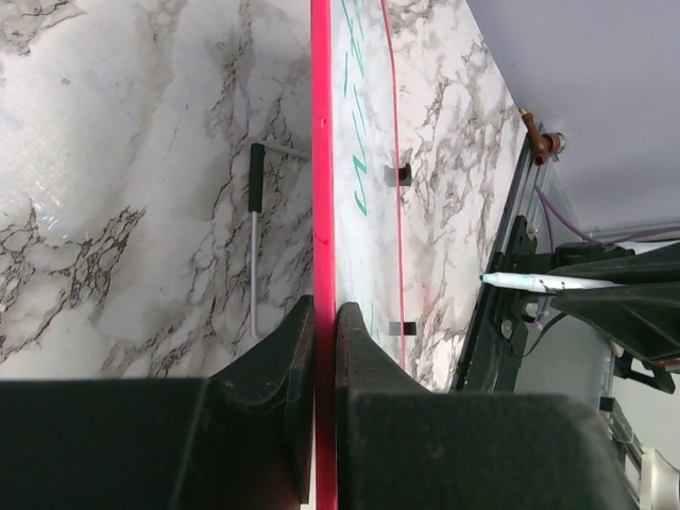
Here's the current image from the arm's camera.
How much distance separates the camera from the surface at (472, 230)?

552 millimeters

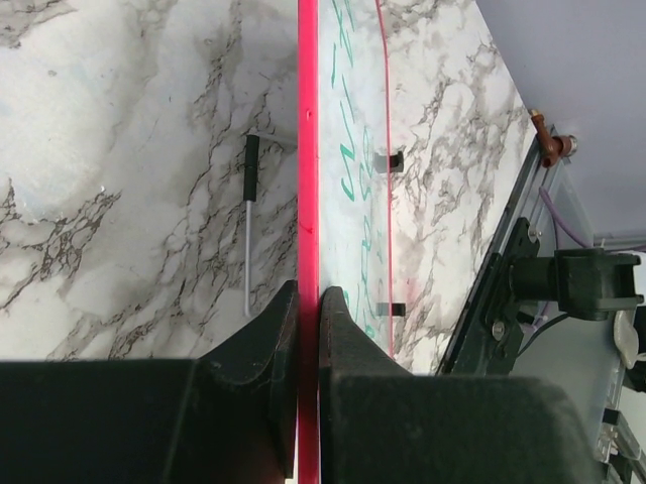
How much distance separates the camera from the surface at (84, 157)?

252 millimeters

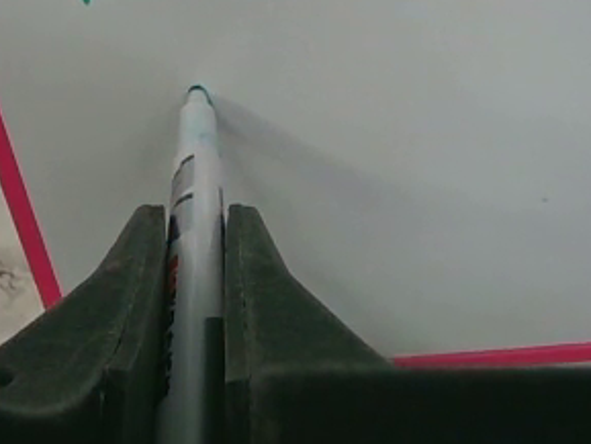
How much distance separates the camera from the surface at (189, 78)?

180 millimeters

